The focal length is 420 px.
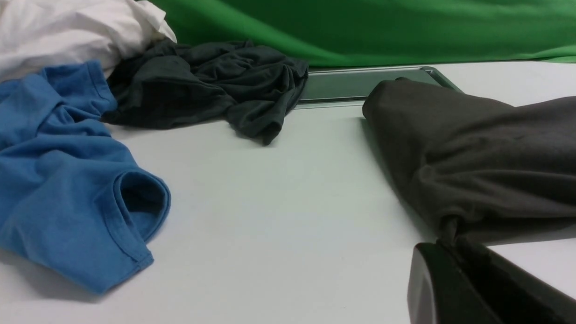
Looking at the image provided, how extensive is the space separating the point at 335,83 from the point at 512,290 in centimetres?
52.2

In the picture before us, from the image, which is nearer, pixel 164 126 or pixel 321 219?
pixel 321 219

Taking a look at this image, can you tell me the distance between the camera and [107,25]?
479 mm

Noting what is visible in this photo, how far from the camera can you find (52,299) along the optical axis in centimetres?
29.3

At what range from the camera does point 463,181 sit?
13.59 inches

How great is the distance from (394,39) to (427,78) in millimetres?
80

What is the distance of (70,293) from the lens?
297 mm

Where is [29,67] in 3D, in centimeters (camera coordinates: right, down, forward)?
(-26.3, -9.6, 43.3)

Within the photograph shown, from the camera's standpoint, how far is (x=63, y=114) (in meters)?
0.41

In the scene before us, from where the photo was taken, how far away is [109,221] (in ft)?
1.02

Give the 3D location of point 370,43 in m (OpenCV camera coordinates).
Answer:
(0.124, -0.178, 0.637)

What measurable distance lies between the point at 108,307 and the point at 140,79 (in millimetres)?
258

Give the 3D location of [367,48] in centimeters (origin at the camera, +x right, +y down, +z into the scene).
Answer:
(11.9, -17.2, 64.1)

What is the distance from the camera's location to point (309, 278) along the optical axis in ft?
1.00

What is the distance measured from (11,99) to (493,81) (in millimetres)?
599

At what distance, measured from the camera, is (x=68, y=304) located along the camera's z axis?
289mm

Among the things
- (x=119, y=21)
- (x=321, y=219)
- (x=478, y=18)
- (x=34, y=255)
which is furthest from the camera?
(x=478, y=18)

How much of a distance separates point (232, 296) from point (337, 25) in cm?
45.3

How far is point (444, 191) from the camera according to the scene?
0.34 m

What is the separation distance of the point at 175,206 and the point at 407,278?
20.6 centimetres

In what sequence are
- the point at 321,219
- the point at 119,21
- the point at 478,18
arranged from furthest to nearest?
1. the point at 478,18
2. the point at 119,21
3. the point at 321,219

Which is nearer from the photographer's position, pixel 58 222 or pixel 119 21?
pixel 58 222

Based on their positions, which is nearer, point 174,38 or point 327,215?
point 327,215
